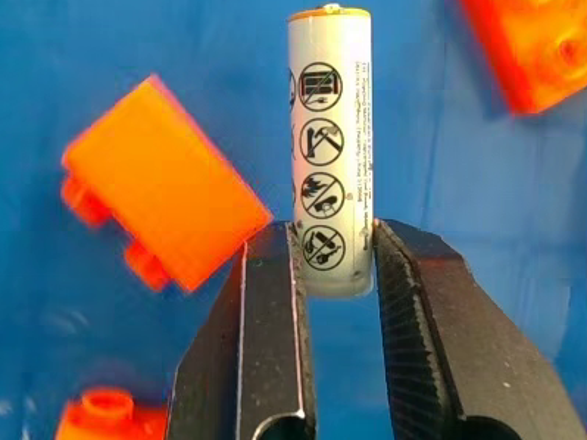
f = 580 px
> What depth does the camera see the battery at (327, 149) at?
Depth: 3.8 inches.
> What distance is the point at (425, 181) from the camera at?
Its depth is about 5.4 inches.
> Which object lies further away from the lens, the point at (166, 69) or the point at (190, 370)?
The point at (166, 69) is deeper.
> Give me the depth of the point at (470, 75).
Roughly 5.4 inches from the viewpoint.
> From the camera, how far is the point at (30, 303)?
Depth: 4.7 inches.
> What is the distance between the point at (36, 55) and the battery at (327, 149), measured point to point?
They're about 2.6 inches apart.
